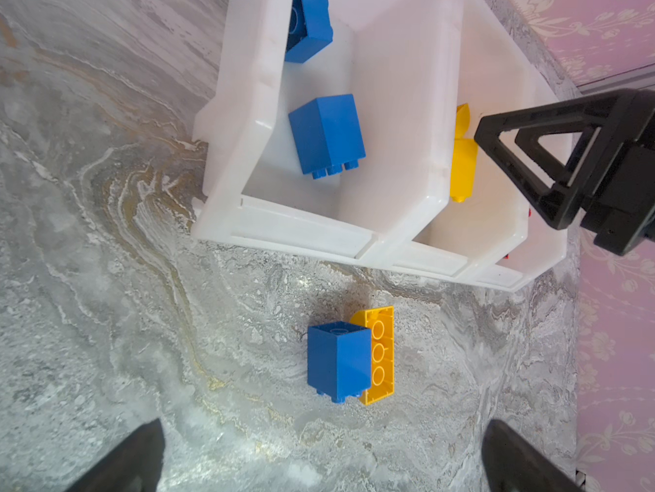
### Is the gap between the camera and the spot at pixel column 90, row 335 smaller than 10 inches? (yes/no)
Yes.

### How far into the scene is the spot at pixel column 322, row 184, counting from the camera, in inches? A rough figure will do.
Somewhere near 9 inches.

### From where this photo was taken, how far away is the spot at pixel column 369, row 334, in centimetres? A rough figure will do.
I'd estimate 23 centimetres.

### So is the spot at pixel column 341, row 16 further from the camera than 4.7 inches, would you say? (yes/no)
Yes.

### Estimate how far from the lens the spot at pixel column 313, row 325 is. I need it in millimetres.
I'd estimate 236 millimetres.

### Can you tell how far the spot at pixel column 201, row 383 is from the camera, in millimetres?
It's 184 millimetres away.

